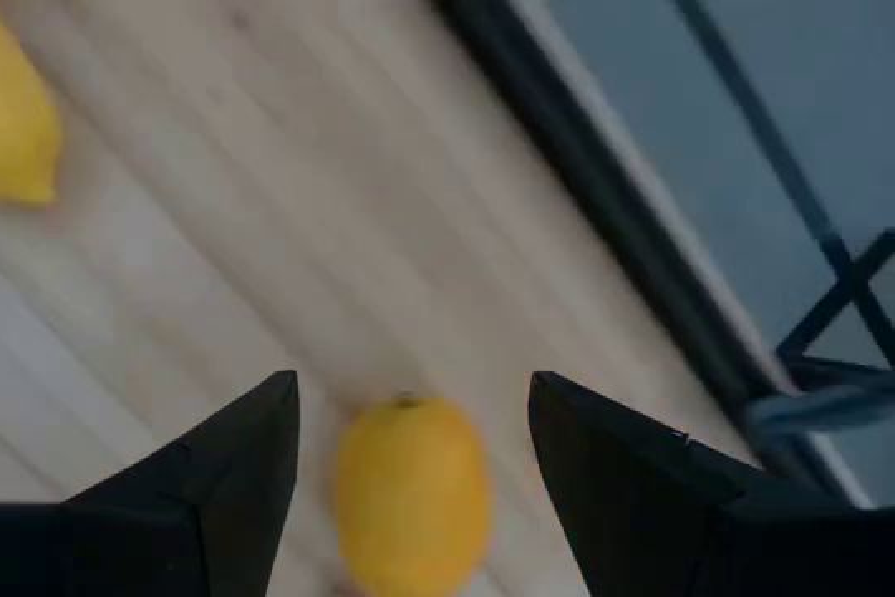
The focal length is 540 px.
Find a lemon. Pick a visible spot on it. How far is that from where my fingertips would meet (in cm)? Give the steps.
Where the fingertips would meet: pixel (423, 394), depth ≈ 10.9 cm
Lemon: pixel (411, 495), depth ≈ 17.2 cm
Forward = object depth − fingertip depth = 17.2 − 10.9 = 6.3 cm
Right of the fingertips ≈ 0.3 cm
Down from the fingertips ≈ 4.3 cm
Straight-line distance = √(forward² + right² + down²) = √(6.3² + 0.3² + 4.3²) = 7.6 cm
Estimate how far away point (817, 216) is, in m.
1.345
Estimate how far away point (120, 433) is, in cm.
19.3
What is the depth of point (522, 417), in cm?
23.2
